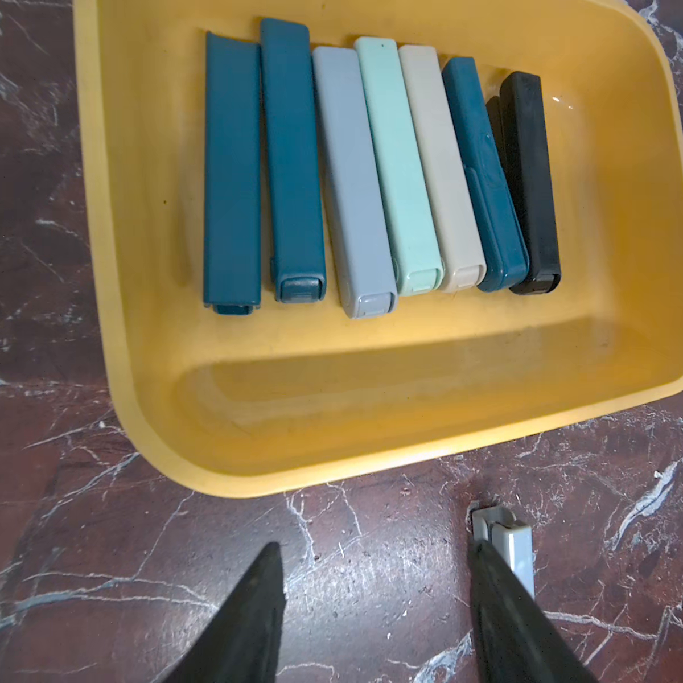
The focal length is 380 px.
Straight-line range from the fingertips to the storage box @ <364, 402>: 14 cm.
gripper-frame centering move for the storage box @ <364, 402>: Left: 1 cm, then down: 5 cm.
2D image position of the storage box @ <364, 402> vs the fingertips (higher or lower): Higher.
